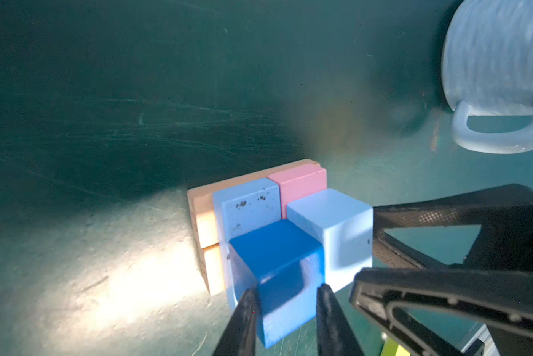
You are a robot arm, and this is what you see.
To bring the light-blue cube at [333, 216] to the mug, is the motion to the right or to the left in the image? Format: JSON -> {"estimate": "right"}
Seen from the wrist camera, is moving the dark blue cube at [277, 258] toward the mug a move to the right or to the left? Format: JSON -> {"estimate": "right"}
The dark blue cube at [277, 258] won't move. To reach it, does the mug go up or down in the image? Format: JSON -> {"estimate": "down"}
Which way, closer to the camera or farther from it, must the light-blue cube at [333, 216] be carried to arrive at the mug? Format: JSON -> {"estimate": "farther"}
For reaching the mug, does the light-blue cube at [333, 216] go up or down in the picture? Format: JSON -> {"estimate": "up"}
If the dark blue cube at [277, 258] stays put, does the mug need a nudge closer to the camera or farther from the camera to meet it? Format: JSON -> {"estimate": "closer"}
